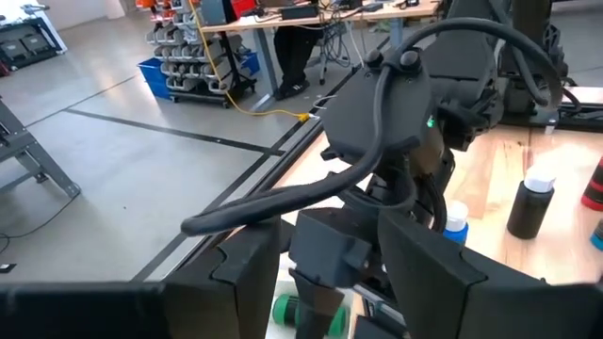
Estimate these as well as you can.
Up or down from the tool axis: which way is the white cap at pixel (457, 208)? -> down
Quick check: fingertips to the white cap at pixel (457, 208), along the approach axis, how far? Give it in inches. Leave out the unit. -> 7.6
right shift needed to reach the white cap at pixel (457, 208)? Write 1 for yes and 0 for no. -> 1
